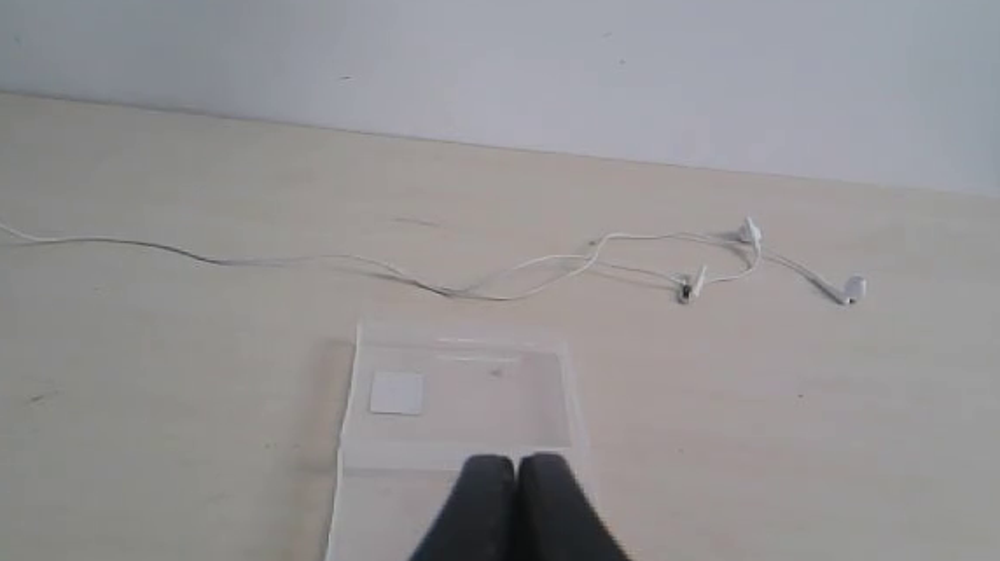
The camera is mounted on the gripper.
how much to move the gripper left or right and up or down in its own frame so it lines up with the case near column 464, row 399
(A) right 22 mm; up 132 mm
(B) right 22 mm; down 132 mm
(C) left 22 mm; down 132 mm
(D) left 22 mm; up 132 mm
(C) left 22 mm; down 132 mm
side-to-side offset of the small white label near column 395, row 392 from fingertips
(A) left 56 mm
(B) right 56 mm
(A) left 56 mm
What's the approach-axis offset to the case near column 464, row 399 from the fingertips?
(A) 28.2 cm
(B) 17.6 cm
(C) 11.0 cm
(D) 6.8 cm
(A) 28.2 cm
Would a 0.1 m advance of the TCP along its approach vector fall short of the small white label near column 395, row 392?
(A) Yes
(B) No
(A) Yes
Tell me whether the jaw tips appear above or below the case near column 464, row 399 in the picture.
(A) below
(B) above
(A) below
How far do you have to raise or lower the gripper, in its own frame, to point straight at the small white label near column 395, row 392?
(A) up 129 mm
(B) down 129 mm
(B) down 129 mm
